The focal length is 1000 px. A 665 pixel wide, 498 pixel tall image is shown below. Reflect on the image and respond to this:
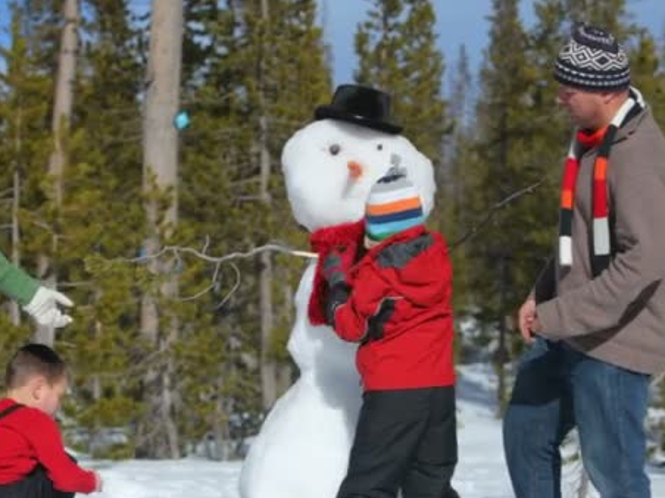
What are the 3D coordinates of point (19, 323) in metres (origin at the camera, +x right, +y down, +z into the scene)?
(-3.99, 0.96, 12.68)

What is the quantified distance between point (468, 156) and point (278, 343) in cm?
1787

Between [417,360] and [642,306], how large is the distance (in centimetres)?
72

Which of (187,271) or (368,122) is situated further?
(187,271)

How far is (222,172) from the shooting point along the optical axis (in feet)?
60.7

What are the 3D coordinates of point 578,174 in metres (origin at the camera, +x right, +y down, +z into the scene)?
(0.76, -0.23, 3.09)

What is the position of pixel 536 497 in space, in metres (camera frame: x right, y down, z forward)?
(0.67, 0.82, 3.28)

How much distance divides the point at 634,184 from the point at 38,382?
2074 millimetres

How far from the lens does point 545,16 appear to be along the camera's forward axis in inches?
927

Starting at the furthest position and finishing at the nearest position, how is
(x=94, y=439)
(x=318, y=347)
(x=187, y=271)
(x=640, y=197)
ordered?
(x=94, y=439) > (x=187, y=271) > (x=318, y=347) > (x=640, y=197)

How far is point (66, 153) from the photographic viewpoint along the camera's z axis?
39.5 feet

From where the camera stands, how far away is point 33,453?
11.0 feet

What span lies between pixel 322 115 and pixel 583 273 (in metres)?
1.33

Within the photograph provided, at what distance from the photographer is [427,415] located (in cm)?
324

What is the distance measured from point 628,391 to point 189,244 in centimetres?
920

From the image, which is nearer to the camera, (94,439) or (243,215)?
(94,439)

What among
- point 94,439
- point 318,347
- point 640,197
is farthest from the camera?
point 94,439

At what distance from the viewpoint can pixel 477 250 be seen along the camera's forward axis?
26598 mm

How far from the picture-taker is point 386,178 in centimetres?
347

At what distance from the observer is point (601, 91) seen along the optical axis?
302 cm

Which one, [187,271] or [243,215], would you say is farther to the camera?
[243,215]

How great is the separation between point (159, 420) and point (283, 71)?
29.6 feet

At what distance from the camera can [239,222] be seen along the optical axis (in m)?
18.6
